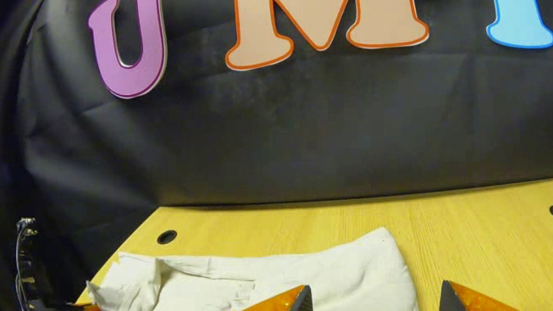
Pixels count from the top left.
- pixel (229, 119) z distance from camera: 48.6 cm
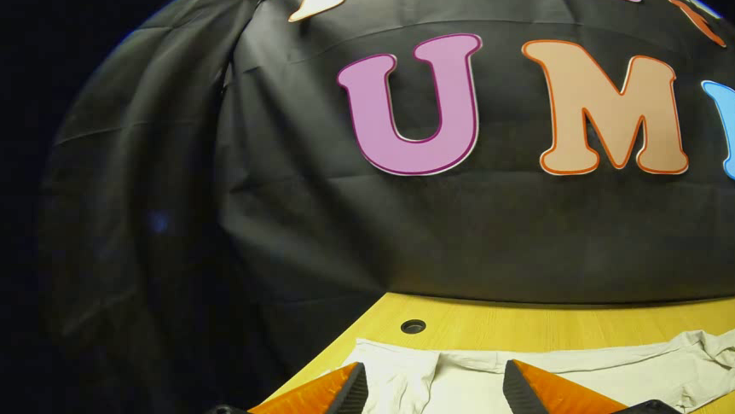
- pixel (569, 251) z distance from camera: 39.4 cm
